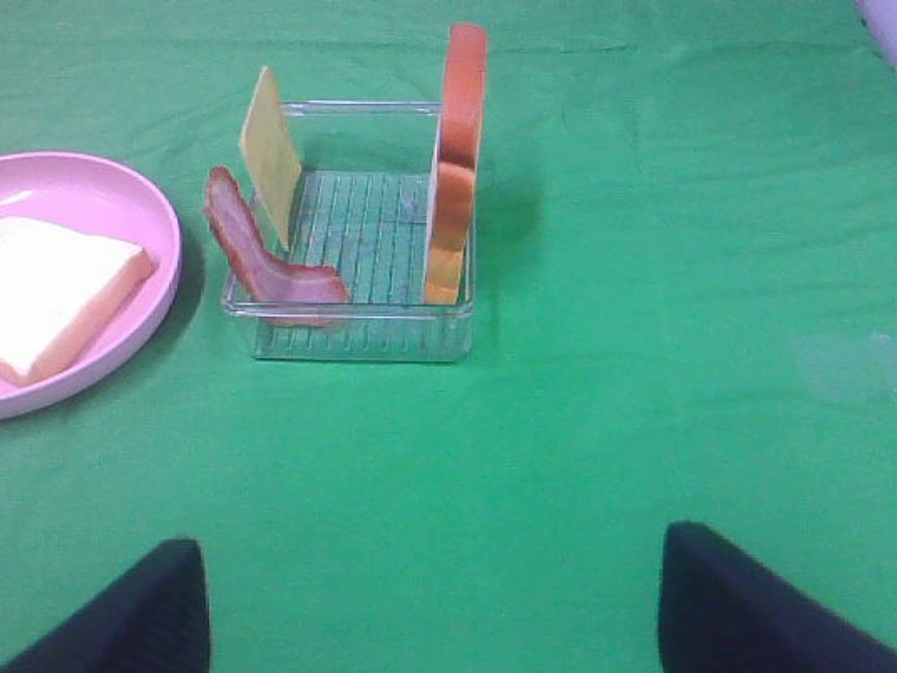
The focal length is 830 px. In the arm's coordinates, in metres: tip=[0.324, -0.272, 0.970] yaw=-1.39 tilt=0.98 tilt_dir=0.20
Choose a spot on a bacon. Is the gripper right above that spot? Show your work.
Bacon: at (268, 277)
Going straight down, the gripper lands: below the picture
Offset right in the picture ≈ -0.088 m
Offset up in the picture ≈ 0.284 m
Picture right, in the arm's axes = (cos(yaw), sin(yaw)) = (cos(-1.39), sin(-1.39)) = (0.180, -0.984)
Picture up, in the arm's axes = (-sin(yaw), cos(yaw)) = (0.984, 0.180)
Move = offset right × picture right + offset up × picture up = -0.088 × (0.180, -0.984) + 0.284 × (0.984, 0.180) = (0.264, 0.138) m
Goal = tip + move = (0.324, -0.272) + (0.264, 0.138) = (0.588, -0.134) m
Distance to move = √(0.264² + 0.138²) = 0.298 m
Lined up (within 0.02 m)? 0.298 ≥ 0.02, so no
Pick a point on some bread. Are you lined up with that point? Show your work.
Bread: at (9, 297)
Going straight down, the gripper lands: below the picture
Offset right in the picture ≈ -0.228 m
Offset up in the picture ≈ 0.263 m
Picture right, in the arm's axes = (cos(yaw), sin(yaw)) = (cos(-1.39), sin(-1.39)) = (0.180, -0.984)
Picture up, in the arm's axes = (-sin(yaw), cos(yaw)) = (0.984, 0.180)
Move = offset right × picture right + offset up × picture up = -0.228 × (0.180, -0.984) + 0.263 × (0.984, 0.180) = (0.218, 0.272) m
Goal = tip + move = (0.324, -0.272) + (0.218, 0.272) = (0.542, 0.000) m
Distance to move = √(0.218² + 0.272²) = 0.349 m
Lined up (within 0.02 m)? 0.349 ≥ 0.02, so no
